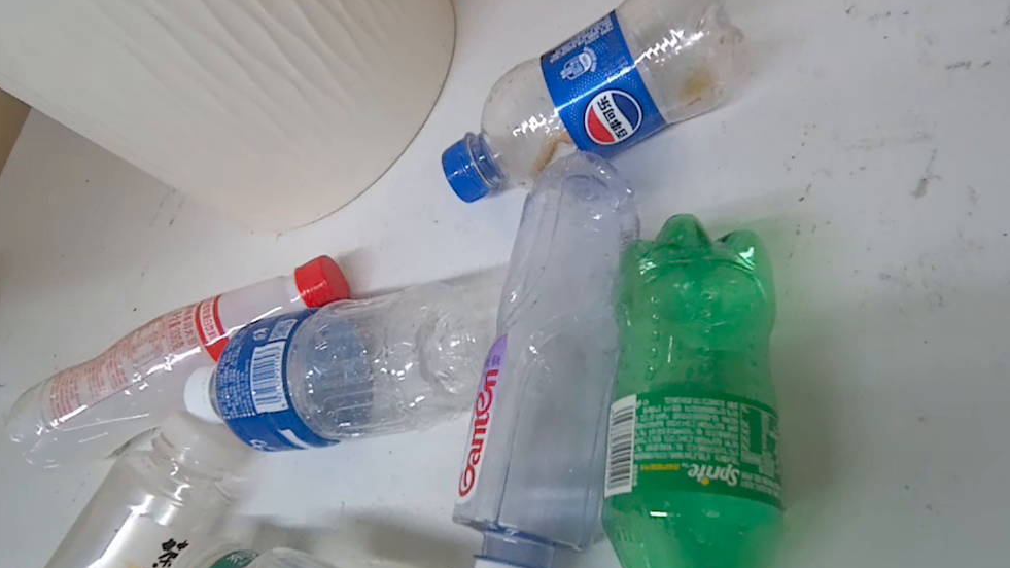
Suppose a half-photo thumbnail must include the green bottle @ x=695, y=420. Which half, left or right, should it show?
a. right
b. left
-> a
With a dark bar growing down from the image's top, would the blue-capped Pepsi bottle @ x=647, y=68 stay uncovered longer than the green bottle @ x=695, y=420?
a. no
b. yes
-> a
